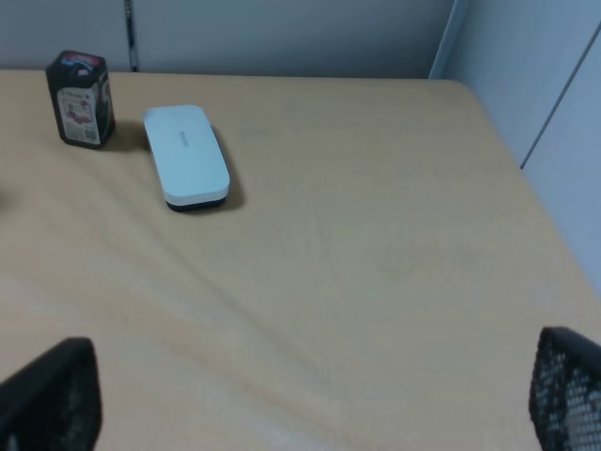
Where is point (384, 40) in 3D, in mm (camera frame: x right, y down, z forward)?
(102, -233, 720)

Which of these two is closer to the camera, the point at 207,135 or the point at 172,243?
the point at 172,243

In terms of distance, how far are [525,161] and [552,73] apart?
0.09m

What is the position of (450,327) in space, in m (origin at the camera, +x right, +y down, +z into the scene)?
(0.120, 0.082, 0.469)

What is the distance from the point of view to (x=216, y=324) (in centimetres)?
44.1

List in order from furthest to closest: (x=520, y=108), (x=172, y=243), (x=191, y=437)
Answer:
(x=520, y=108)
(x=172, y=243)
(x=191, y=437)

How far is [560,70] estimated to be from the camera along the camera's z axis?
1.826 feet

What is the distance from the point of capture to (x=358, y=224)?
535mm

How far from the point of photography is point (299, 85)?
2.212 ft

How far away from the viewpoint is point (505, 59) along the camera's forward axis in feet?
2.11

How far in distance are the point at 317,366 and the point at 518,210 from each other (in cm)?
27.8

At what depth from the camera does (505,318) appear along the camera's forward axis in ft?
1.58

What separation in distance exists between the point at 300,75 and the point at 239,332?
396 mm

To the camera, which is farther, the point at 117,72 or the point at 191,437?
the point at 117,72

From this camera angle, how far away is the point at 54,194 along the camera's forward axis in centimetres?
51.0

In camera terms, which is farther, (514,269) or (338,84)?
(338,84)

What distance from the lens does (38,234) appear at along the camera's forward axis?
0.48 m

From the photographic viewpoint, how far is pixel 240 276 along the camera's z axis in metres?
0.48

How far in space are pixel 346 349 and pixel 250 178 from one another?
20.2cm

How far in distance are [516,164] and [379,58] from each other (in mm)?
228

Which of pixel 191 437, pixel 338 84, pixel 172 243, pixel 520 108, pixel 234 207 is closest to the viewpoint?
pixel 191 437

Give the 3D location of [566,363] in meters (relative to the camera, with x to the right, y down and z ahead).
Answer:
(0.046, 0.024, 0.100)

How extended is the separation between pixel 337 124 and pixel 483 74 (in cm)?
19.9
